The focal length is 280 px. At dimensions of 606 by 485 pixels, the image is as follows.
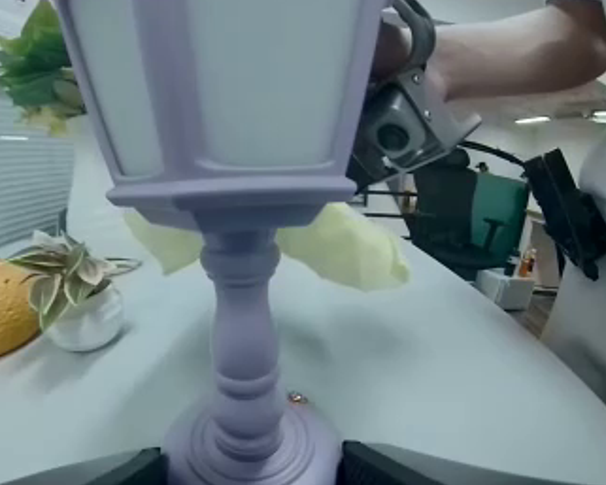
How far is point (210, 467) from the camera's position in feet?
0.232

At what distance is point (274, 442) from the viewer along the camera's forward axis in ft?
0.261

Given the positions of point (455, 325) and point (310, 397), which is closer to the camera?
point (310, 397)

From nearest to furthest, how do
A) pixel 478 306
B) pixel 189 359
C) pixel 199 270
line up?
pixel 189 359 < pixel 478 306 < pixel 199 270

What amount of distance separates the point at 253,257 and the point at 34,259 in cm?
17.6

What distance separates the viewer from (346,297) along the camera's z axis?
0.279m

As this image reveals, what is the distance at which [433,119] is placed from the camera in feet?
0.499

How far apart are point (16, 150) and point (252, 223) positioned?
107.0cm

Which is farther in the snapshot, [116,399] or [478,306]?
[478,306]

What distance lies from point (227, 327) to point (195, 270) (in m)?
0.295

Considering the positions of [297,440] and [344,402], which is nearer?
[297,440]

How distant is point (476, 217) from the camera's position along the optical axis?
6.642ft

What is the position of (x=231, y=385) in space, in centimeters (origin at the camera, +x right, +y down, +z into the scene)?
(-1.8, 3.8, 6.7)

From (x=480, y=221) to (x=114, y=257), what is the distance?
90.89 inches

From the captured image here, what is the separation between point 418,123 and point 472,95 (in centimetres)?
9.5

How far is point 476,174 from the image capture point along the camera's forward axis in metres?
2.001

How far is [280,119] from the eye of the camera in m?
0.043

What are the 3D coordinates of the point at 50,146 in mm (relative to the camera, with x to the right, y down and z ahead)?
(-857, -390, 773)

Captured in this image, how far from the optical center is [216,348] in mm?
66

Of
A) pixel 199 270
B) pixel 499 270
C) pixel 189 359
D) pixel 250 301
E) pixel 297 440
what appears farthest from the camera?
pixel 499 270

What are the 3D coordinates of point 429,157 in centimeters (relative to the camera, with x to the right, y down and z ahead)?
(7.4, -5.1, 16.5)

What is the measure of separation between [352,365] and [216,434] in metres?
0.110

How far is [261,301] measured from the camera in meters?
0.066
